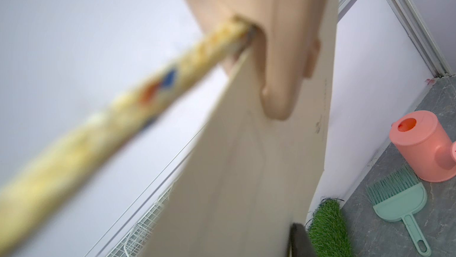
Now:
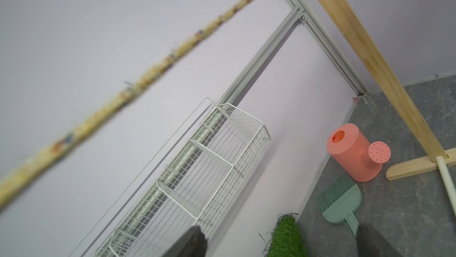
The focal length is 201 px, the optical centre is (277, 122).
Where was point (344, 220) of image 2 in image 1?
[400, 221]
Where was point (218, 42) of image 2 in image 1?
hidden
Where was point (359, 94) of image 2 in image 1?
[437, 75]
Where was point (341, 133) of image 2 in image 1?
[412, 121]
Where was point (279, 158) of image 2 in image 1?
[329, 139]
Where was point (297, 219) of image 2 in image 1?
[341, 206]
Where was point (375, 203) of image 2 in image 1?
[446, 210]
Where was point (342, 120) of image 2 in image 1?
[409, 105]
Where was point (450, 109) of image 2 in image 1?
out of view
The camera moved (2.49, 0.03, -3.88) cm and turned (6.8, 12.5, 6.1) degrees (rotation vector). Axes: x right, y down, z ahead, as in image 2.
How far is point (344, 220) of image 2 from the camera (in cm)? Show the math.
Match in image 1: (400, 221)
Lens distortion: small, but non-square pixels can throw off triangulation
Depth ~ 49.6 cm
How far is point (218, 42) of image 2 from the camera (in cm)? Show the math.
Match in image 1: hidden, so can't triangulate
Depth ~ 55.8 cm
